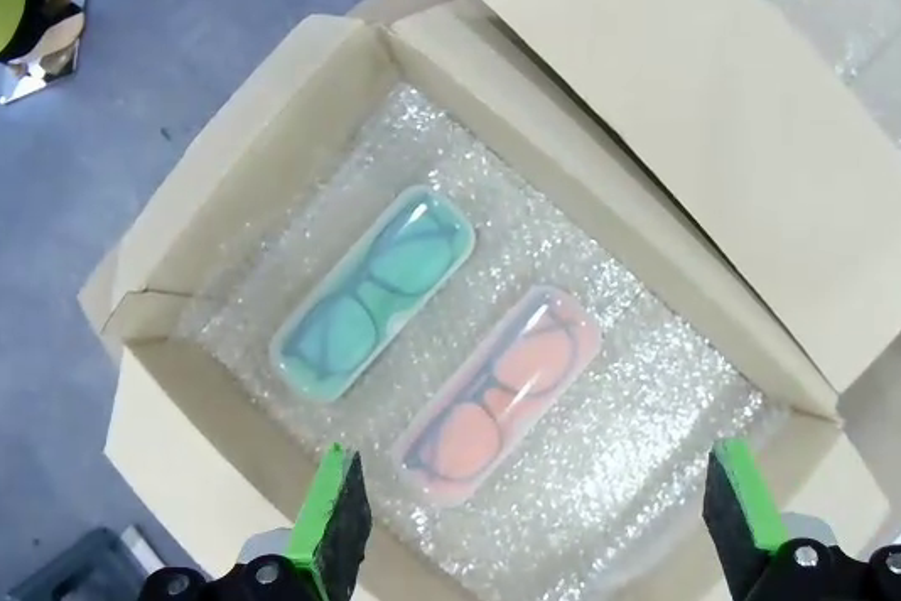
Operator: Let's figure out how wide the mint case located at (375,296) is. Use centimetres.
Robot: about 6.4cm
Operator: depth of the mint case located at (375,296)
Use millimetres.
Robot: about 417mm
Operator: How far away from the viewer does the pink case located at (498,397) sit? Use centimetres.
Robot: about 41.4cm
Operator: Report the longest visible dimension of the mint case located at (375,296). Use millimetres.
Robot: about 174mm
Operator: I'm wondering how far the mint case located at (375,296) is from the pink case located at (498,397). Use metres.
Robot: about 0.110m
